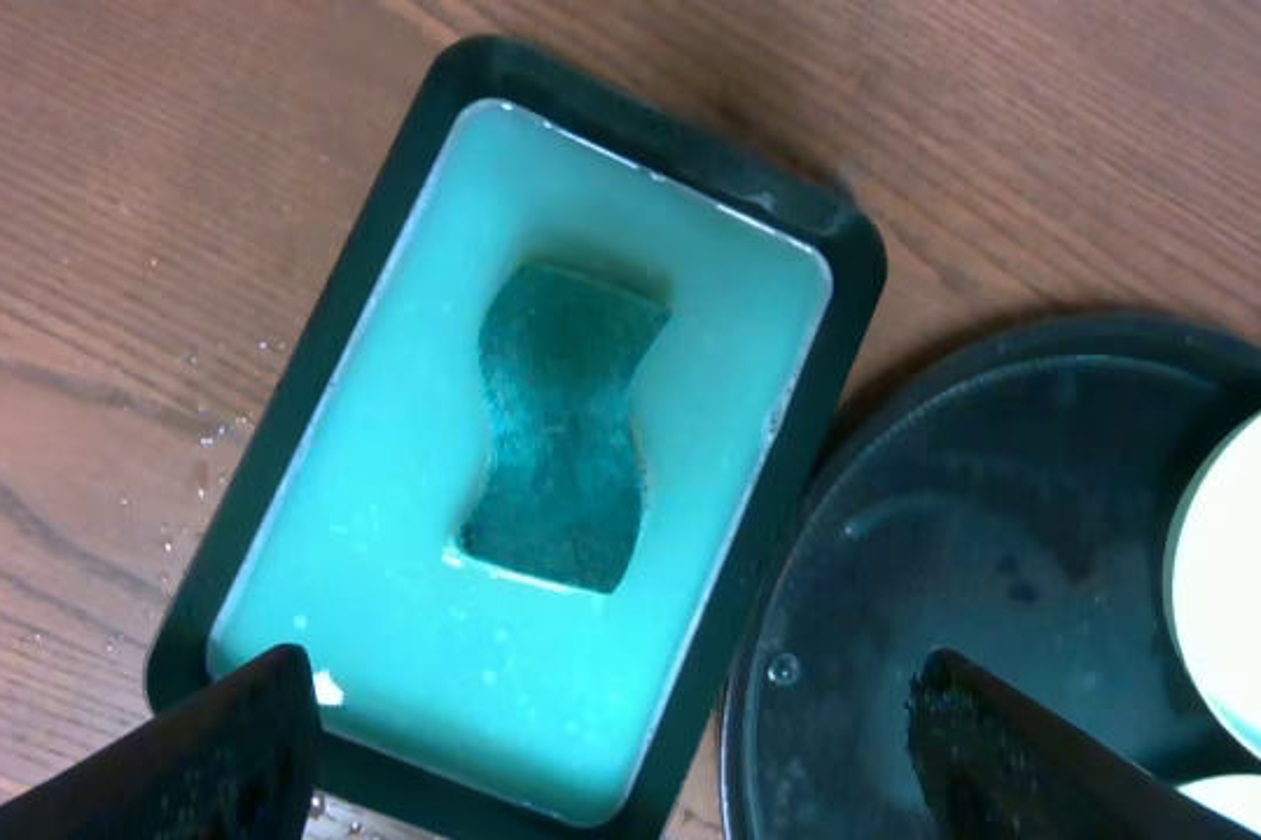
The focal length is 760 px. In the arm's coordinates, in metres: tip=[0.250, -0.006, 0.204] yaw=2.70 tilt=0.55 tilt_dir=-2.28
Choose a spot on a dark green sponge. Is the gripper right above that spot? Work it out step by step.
Dark green sponge: pixel (570, 327)
Going straight down, the gripper lands at: (532, 548)
Error right in the picture ≈ 0.013 m
Error up in the picture ≈ 0.082 m
Picture right, in the arm's axes = (cos(yaw), sin(yaw)) = (cos(2.70), sin(2.70)) = (-0.904, 0.427)
Picture up, in the arm's axes = (-sin(yaw), cos(yaw)) = (-0.427, -0.904)
Move = error right · picture right + error up · picture up = 0.013 · (-0.904, 0.427) + 0.082 · (-0.427, -0.904) = (-0.047, -0.069) m
New position = tip + move = (0.250, -0.006) + (-0.047, -0.069) = (0.203, -0.075) m
Distance to move = √((-0.047)² + (-0.069)²) = 0.083 m
Lined up (within 0.02 m)? 0.083 ≥ 0.02, so no
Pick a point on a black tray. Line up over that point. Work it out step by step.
Black tray: pixel (979, 540)
Going straight down, the gripper lands at: (532, 548)
Error right in the picture ≈ 0.195 m
Error up in the picture ≈ 0.000 m
Picture right, in the arm's axes = (cos(yaw), sin(yaw)) = (cos(2.70), sin(2.70)) = (-0.904, 0.427)
Picture up, in the arm's axes = (-sin(yaw), cos(yaw)) = (-0.427, -0.904)
Move = error right · picture right + error up · picture up = 0.195 · (-0.904, 0.427) + 0.000 · (-0.427, -0.904) = (-0.176, 0.083) m
New position = tip + move = (0.250, -0.006) + (-0.176, 0.083) = (0.074, 0.077) m
Distance to move = √((-0.176)² + 0.083²) = 0.195 m
Lined up already (within 0.02 m)? 0.195 ≥ 0.02, so no
